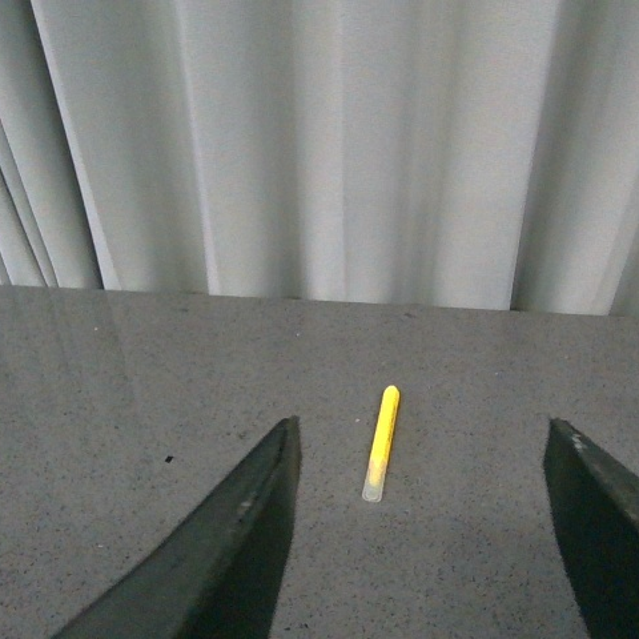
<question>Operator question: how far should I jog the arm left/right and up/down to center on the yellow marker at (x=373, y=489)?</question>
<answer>left 0.2 inches; down 9.9 inches</answer>
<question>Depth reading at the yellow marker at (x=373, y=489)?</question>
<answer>16.5 inches</answer>
